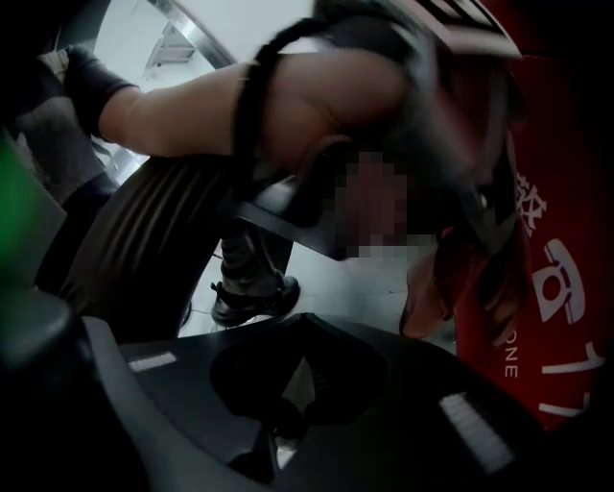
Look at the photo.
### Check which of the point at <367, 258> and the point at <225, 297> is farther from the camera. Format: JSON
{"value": "point at <367, 258>"}

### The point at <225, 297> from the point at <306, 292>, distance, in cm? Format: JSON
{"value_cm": 21.3}

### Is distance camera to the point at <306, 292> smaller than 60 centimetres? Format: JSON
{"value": true}

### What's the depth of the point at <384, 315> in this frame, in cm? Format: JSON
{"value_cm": 26.2}

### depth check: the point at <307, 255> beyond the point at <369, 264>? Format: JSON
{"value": true}

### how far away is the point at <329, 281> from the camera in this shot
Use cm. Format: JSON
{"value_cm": 38.5}

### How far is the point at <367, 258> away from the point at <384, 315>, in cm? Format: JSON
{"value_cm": 15.2}

